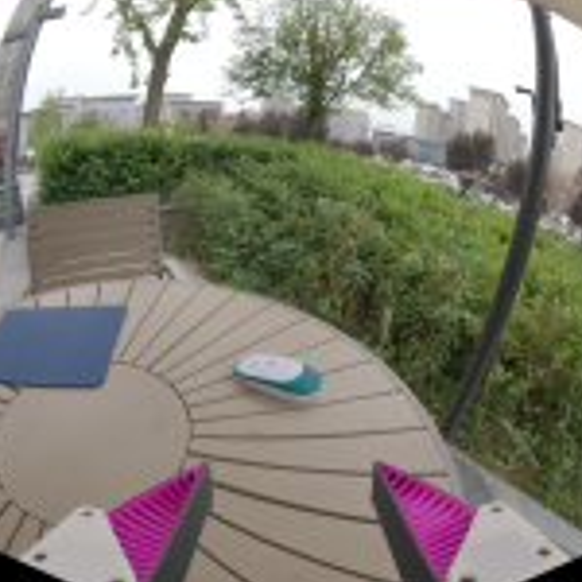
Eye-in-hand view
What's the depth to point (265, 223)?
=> 248.0 cm
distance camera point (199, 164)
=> 347.5 cm
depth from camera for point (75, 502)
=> 20.1 cm
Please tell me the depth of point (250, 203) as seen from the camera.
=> 262.8 cm
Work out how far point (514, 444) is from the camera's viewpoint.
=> 107.0 cm
